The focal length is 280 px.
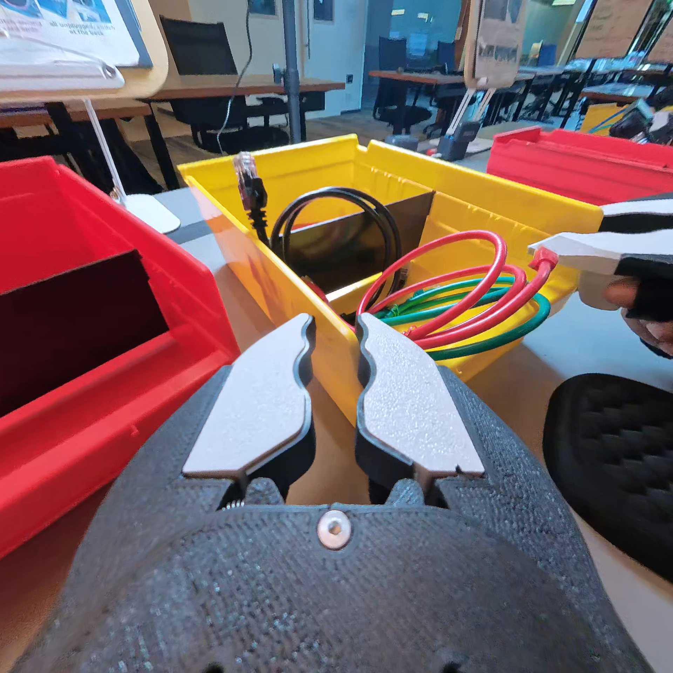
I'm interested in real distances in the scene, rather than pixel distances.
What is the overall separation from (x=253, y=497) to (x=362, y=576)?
2.5 centimetres

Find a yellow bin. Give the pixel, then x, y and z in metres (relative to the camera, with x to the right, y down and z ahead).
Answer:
(338, 349), at (0.001, 0.007, 0.141)

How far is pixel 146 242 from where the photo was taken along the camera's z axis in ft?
0.601

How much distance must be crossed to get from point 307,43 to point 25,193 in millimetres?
5815

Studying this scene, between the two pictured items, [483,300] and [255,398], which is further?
[483,300]

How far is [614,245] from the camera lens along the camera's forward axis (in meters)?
0.179

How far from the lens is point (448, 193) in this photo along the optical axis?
271mm

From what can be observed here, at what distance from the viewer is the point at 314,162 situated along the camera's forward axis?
32.8 centimetres

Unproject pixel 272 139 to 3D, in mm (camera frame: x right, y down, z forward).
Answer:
(-454, -1388, 1991)

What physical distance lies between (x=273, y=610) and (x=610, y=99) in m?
2.870

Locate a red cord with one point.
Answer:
(466,271)

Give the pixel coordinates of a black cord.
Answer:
(338, 218)

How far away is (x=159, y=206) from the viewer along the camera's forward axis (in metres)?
0.442

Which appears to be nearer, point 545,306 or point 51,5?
point 545,306

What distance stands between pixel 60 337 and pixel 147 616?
0.715 feet

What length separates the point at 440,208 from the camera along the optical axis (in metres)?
0.281

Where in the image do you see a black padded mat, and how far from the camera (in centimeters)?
(611, 455), 16.9 centimeters

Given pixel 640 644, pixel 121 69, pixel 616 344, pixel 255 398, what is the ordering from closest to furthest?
pixel 255 398
pixel 640 644
pixel 616 344
pixel 121 69

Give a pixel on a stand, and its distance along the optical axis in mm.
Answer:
(73, 40), 280 mm

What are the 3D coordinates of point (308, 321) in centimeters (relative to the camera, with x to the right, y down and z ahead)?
(-1.2, -0.6, 11.8)

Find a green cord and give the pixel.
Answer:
[514,336]

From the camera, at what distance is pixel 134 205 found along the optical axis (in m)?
0.439

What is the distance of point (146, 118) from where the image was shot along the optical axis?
147.7 centimetres
